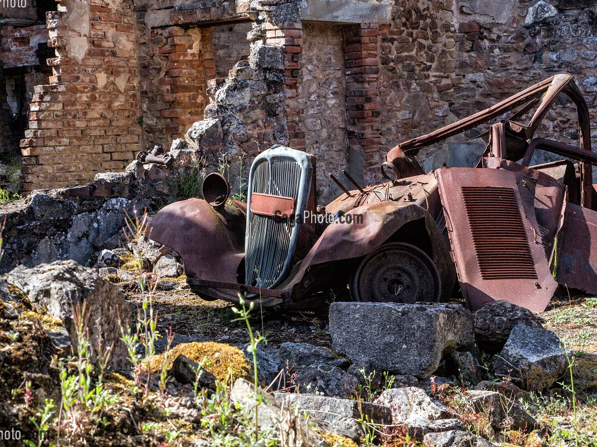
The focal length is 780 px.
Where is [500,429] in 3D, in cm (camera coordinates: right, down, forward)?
(97, 99, 374)

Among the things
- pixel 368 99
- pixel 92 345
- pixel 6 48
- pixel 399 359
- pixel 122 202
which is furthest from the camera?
pixel 6 48

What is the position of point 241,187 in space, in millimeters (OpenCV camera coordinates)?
(-596, -377, 8211)

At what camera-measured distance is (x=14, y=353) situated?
2.65m

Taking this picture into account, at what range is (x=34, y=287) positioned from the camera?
3.12 metres

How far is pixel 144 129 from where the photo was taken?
36.4ft

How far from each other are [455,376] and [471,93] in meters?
6.89

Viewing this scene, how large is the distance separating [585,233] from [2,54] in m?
10.9

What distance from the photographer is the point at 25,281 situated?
10.6 feet

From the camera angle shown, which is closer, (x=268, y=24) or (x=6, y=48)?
(x=268, y=24)

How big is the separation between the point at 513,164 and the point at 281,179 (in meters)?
2.00

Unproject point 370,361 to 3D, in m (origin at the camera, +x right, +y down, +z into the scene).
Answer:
(0.41, 0.78, 4.42)

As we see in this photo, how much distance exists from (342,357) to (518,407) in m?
1.11

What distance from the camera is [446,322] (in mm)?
4441

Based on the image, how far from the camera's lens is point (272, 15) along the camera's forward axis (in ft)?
29.9

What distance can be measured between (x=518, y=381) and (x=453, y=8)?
291 inches

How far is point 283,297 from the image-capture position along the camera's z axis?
5.48 metres

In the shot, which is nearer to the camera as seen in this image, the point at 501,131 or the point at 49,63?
the point at 501,131

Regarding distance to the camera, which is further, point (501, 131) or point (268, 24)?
point (268, 24)

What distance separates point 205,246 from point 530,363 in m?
2.76

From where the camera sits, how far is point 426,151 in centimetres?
1052

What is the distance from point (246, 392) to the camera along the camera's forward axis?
308 centimetres

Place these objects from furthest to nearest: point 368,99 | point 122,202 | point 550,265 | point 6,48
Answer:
point 6,48 > point 368,99 > point 122,202 > point 550,265
